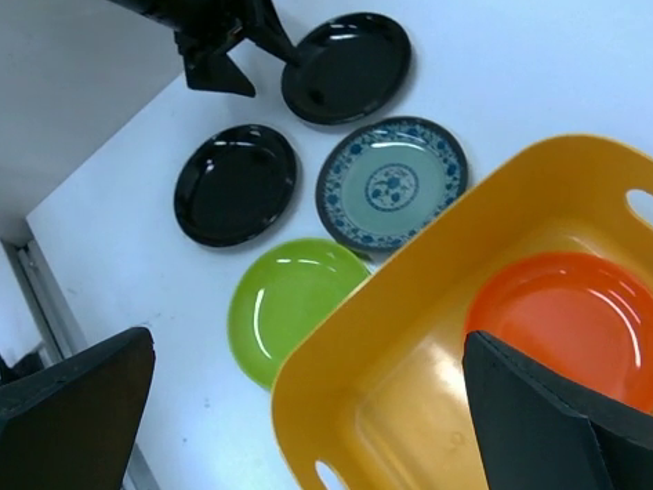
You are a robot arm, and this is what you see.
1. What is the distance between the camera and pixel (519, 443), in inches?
4.0 in.
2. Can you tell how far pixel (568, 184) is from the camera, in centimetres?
It's roughly 42.6 cm from the lens.
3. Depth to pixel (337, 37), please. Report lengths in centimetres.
63.8 cm.
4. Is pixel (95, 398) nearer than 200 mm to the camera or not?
yes
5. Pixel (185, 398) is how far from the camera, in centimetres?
It's about 52.9 cm away.
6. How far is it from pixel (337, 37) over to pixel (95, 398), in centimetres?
Roughly 59.5 cm in a straight line.
